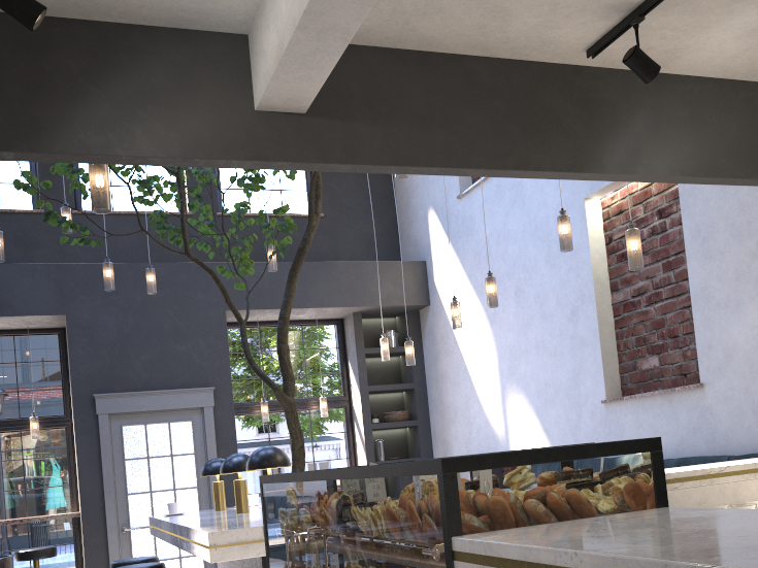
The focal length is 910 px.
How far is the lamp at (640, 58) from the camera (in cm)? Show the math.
Endpoints: (633, 26), (658, 74)
Real span ≈ 21.7 cm
Apparent span = sqrt((658 - 633)^2 + (74 - 26)^2) = 54 px
Distance from the camera = focal length * real span / apparent span = 910 * 21.7 / 54 = 365.7 cm
